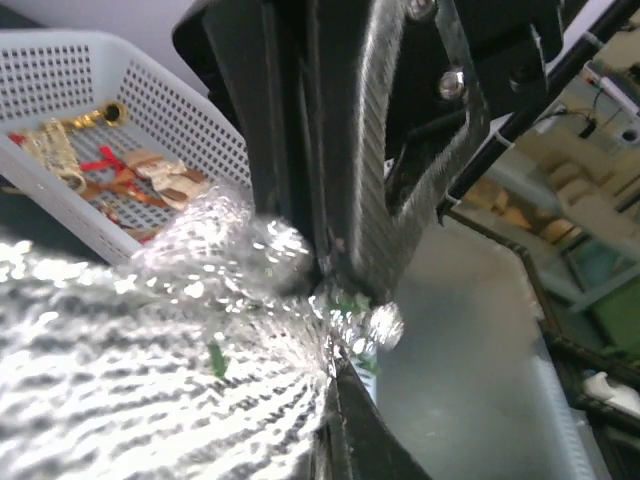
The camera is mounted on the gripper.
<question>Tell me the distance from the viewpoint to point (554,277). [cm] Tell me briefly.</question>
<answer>Roughly 276.1 cm.</answer>
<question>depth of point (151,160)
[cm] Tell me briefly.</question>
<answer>54.0 cm, roughly.</answer>
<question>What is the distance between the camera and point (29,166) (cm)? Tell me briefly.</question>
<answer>The camera is 34.3 cm from point (29,166).</answer>
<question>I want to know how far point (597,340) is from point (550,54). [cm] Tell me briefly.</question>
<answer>~318.3 cm</answer>
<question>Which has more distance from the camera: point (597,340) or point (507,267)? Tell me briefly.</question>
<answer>Point (597,340) is further.</answer>
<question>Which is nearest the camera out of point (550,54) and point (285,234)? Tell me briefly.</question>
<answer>The nearer one is point (285,234).</answer>
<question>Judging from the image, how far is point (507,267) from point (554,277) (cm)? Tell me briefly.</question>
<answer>227.4 cm or so.</answer>
